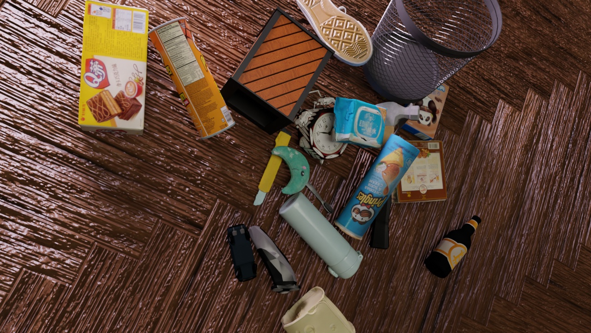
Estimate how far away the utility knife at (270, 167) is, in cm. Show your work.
Edge pixels: (286, 130), (257, 205)
True size parallel to the image plane: about 17.1 cm
Size in pixels = sqrt((286 - 257)^2 + (205 - 130)^2) = 80 px
Focal length: about 420 px
Distance from the camera = focal length * true size / size in pixels = 420 * 17.1 / 80 = 89.8 cm
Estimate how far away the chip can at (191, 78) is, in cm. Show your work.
Edge pixels: (164, 23), (217, 134)
True size parallel to the image plane: about 23.5 cm
Size in pixels = sqrt((217 - 164)^2 + (134 - 23)^2) = 123 px
Distance from the camera = focal length * true size / size in pixels = 420 * 23.5 / 123 = 80.2 cm
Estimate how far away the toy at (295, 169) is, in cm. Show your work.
Edge pixels: (281, 145), (294, 194)
True size parallel to the image plane: about 10.4 cm
Size in pixels = sqrt((294 - 281)^2 + (194 - 145)^2) = 51 px
Distance from the camera = focal length * true size / size in pixels = 420 * 10.4 / 51 = 85.6 cm
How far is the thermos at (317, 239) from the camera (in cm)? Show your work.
Edge pixels: (285, 201), (354, 273)
True size parallel to the image plane: about 21.2 cm
Size in pixels = sqrt((354 - 285)^2 + (273 - 201)^2) = 100 px
Distance from the camera = focal length * true size / size in pixels = 420 * 21.2 / 100 = 89.0 cm
